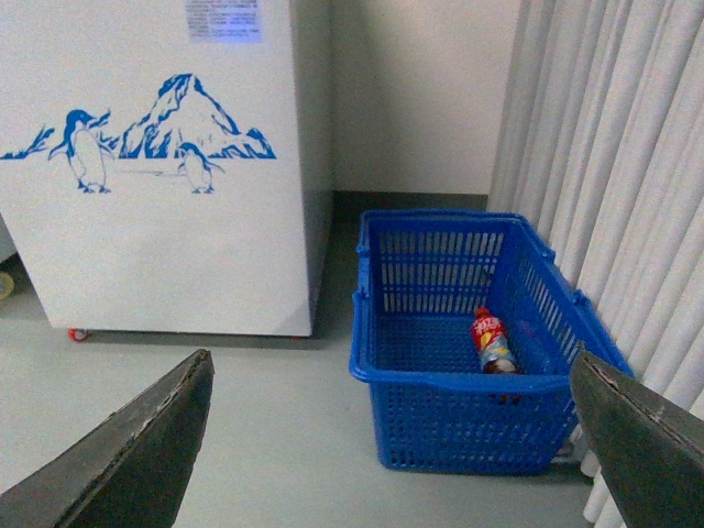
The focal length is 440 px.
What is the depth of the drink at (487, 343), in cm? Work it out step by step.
Physical span ≈ 6.1 cm
Opposite edges: (476, 348), (506, 337)
Span in pixels = √((506 − 476)² + (348 − 337)²) = 32 px
Depth = focal length × physical span / span in pixels = 440 × 6.1 / 32 = 83.9 cm
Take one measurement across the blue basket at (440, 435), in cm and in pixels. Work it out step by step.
Physical span ≈ 34.1 cm
Opposite edges: (352, 337), (618, 349)
Span in pixels = √((618 − 352)² + (349 − 337)²) = 266 px
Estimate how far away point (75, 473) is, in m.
0.064
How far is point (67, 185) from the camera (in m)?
0.715
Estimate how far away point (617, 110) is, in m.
0.549
